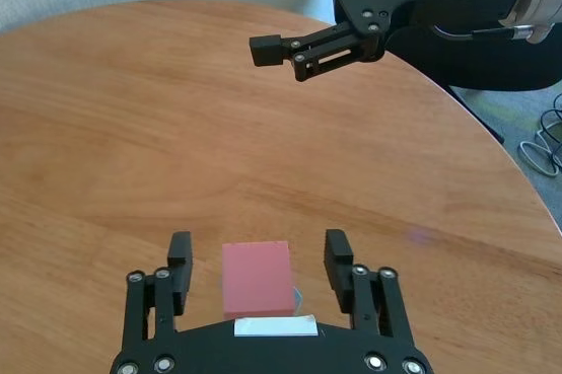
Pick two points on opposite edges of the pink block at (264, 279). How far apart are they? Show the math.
Physical span ≈ 2.8 cm
Endpoints: (222, 281), (291, 278)
Span in the image = √((291 − 222)² + (281 − 278)²) = 69 px
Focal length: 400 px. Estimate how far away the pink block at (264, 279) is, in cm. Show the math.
Depth = focal length × physical span ÷ span in the image = 400 × 2.8 ÷ 69 = 16.2 cm
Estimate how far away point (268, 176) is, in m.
0.311
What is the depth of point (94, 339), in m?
0.237
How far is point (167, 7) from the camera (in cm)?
46.3
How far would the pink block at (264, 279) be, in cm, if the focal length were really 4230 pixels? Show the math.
Depth = focal length × physical span ÷ span in the image = 4230 × 2.8 ÷ 69 = 171.7 cm
